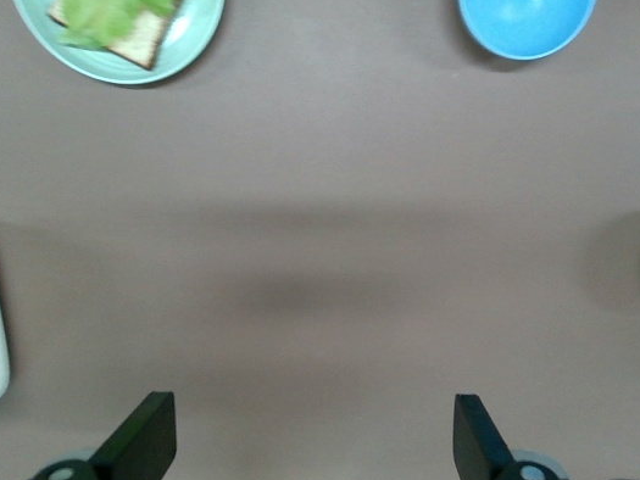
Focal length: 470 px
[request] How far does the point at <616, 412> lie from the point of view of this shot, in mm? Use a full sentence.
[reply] The distance between the lens and the point at <616, 412> is 602 mm.
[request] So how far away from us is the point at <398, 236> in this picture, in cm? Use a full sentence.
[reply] The depth of the point at <398, 236> is 54.1 cm.
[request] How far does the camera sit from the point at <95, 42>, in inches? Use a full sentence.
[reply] The estimated depth of the point at <95, 42> from the camera is 18.5 in.
